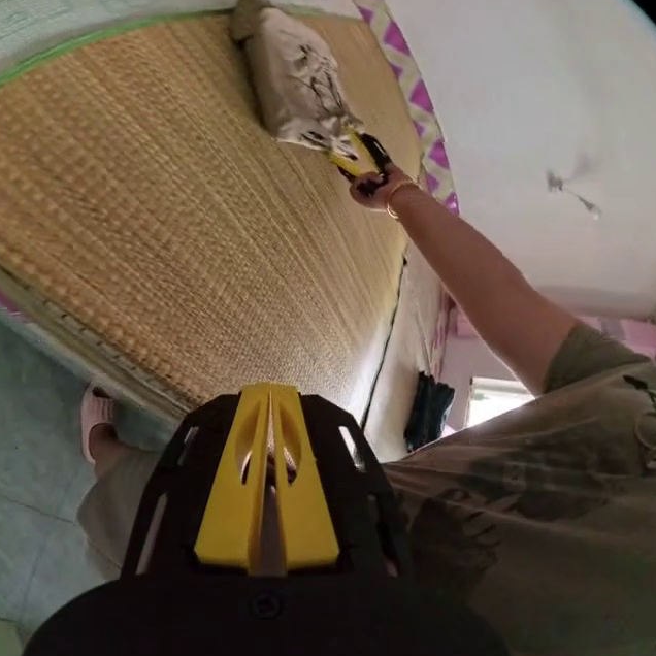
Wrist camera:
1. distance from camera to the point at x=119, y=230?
25.0 centimeters
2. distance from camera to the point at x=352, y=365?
74.9 centimeters
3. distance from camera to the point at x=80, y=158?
20.6 centimeters
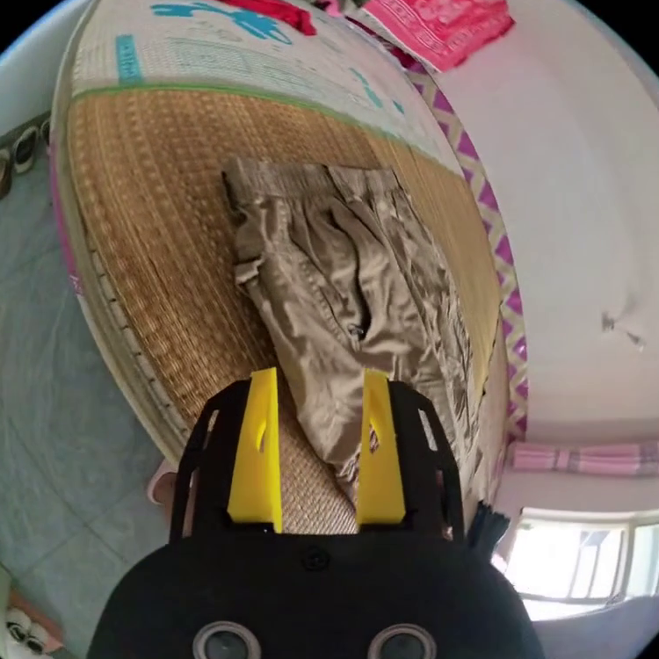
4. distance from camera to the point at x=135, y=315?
15.1 centimeters
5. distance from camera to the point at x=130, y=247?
15.5 centimeters
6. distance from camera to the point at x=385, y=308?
32.9 centimeters
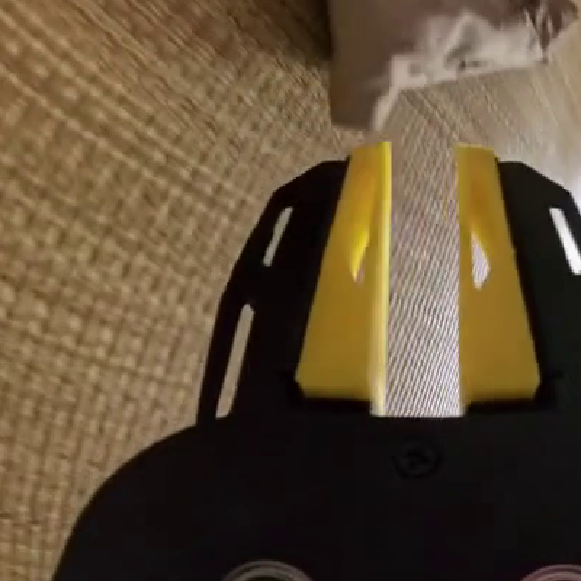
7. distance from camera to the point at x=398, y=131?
29.4 centimeters
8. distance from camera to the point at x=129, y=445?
23.6 centimeters
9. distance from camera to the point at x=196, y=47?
19.6 centimeters
